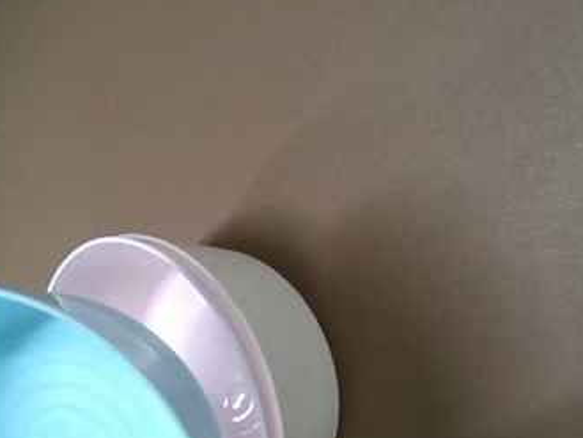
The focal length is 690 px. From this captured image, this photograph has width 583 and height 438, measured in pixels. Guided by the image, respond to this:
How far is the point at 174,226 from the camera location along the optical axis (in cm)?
27.8

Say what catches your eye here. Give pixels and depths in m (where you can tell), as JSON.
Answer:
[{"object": "white bowl", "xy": [286, 375], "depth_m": 0.195}, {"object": "pink bowl", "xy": [192, 357]}]

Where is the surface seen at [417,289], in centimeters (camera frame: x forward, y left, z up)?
(21.0, -3.8, -2.2)

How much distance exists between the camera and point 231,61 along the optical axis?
251 mm

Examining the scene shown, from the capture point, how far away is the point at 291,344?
0.671 ft

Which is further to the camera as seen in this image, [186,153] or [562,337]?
[186,153]

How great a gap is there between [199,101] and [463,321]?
12.9 cm

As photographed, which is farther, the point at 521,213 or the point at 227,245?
the point at 227,245

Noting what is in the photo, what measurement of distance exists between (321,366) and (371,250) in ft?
0.131

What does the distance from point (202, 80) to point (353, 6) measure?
6.9cm

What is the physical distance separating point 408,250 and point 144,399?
0.090m

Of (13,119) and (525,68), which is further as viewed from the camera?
(13,119)

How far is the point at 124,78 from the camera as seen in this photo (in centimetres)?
29.1

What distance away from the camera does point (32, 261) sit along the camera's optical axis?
0.352m

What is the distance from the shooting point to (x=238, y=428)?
0.189m

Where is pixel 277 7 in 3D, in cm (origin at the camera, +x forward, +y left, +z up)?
(23.6, 0.5, 6.9)

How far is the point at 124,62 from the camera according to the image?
290mm

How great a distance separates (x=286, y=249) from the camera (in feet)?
0.792
